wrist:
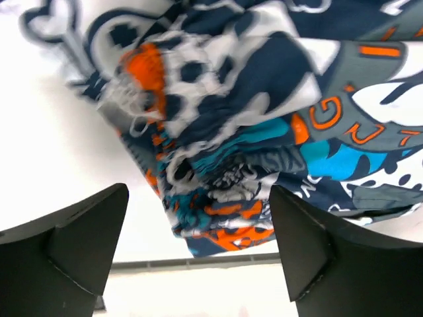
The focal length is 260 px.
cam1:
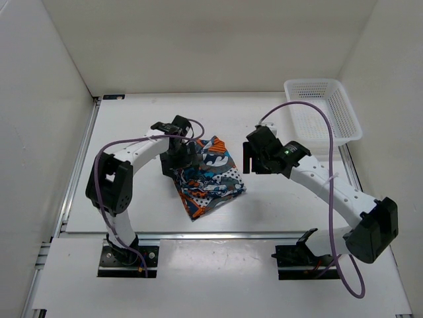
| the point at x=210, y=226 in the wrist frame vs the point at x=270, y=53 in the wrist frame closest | the point at x=270, y=53 in the wrist frame |
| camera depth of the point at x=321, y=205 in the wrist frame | 7.7 inches |
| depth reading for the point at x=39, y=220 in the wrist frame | 3.6 inches |
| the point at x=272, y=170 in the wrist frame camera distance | 6.7 inches |
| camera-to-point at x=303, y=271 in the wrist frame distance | 3.8 inches |
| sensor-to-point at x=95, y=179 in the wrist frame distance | 8.2 inches |
